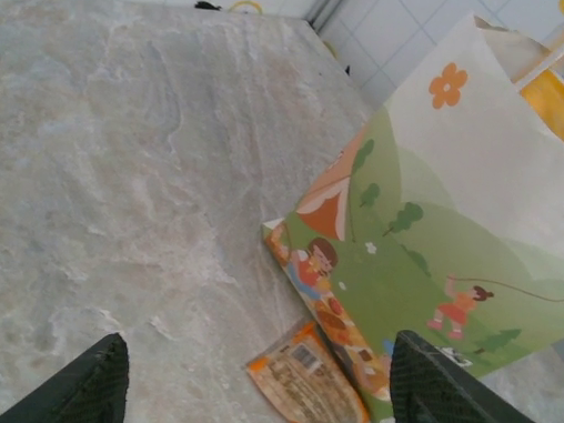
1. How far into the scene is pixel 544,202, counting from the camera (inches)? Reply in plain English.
Measured from the camera, pixel 544,202 is 8.6 in away.
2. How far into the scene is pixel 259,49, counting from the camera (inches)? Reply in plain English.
Measured from the camera, pixel 259,49 is 24.4 in away.
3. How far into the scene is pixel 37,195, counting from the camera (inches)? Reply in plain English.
Measured from the camera, pixel 37,195 is 12.8 in away.
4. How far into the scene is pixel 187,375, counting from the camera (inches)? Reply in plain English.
Measured from the camera, pixel 187,375 is 12.4 in away.
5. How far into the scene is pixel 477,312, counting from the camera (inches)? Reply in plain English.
Measured from the camera, pixel 477,312 is 10.6 in away.
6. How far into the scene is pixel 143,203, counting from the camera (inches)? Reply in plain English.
Measured from the camera, pixel 143,203 is 14.7 in away.
